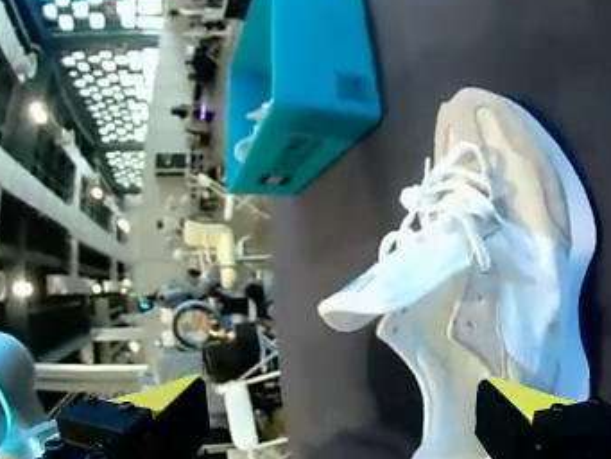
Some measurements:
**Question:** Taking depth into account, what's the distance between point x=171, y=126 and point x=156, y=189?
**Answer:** ~120 centimetres

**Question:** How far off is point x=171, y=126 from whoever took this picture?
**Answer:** ~664 centimetres

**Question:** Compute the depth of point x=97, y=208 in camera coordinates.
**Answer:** ~678 centimetres

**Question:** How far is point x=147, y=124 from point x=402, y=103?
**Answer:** ~713 centimetres

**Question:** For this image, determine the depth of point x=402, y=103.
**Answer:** ~41 centimetres

